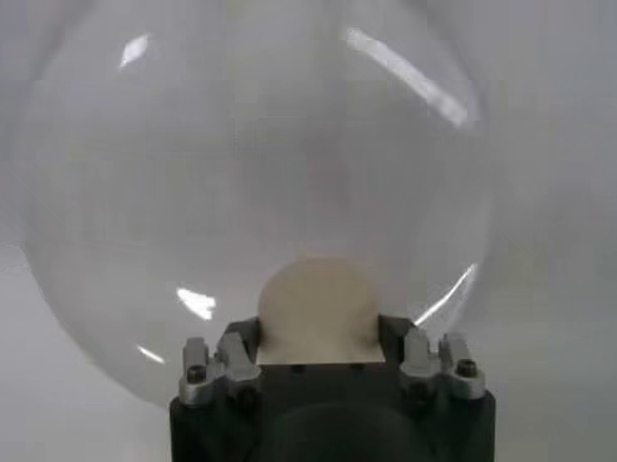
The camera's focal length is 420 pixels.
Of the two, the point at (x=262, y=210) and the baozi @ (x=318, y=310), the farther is the point at (x=262, y=210).
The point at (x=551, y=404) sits 31.9 cm from the camera.
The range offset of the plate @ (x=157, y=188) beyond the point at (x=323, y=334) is 7.1 cm.
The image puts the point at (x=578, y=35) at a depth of 31.7 cm.
